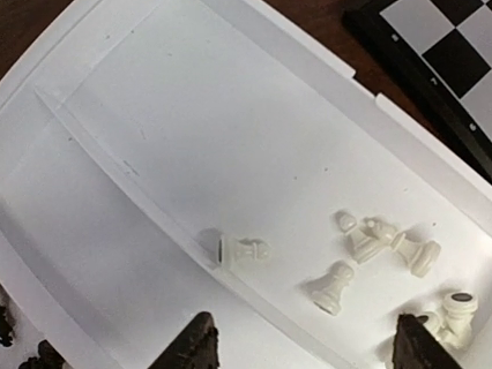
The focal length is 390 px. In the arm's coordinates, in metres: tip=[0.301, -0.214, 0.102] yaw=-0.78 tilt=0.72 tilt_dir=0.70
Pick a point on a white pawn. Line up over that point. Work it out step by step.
White pawn: at (327, 299)
Where the gripper would land: (293, 294)
Gap right in the image ~ 0.016 m
Gap up in the image ~ -0.001 m
Image right, in the arm's axes = (cos(yaw), sin(yaw)) = (cos(-0.78), sin(-0.78)) = (0.711, -0.703)
Image up, in the arm's axes = (-sin(yaw), cos(yaw)) = (0.703, 0.711)
Move = gap right * image right + gap up * image up = 0.016 * (0.711, -0.703) + (-0.001) * (0.703, 0.711) = (0.011, -0.012) m
Target = tip + move = (0.301, -0.214) + (0.011, -0.012) = (0.312, -0.226) m
Distance to move = sqrt(0.011**2 + (-0.012)**2) = 0.016 m
Lined up to begin with (within 0.02 m)? 0.016 < 0.02, so yes
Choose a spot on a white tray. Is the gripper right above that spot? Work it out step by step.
White tray: at (172, 104)
Where the gripper would land: (293, 294)
Gap right in the image ~ -0.065 m
Gap up in the image ~ 0.094 m
Image right, in the arm's axes = (cos(yaw), sin(yaw)) = (cos(-0.78), sin(-0.78)) = (0.711, -0.703)
Image up, in the arm's axes = (-sin(yaw), cos(yaw)) = (0.703, 0.711)
Move = gap right * image right + gap up * image up = -0.065 * (0.711, -0.703) + 0.094 * (0.703, 0.711) = (0.020, 0.113) m
Target = tip + move = (0.301, -0.214) + (0.020, 0.113) = (0.321, -0.101) m
Distance to move = sqrt(0.020**2 + 0.113**2) = 0.115 m
Lined up (within 0.02 m)? 0.115 >= 0.02, so no
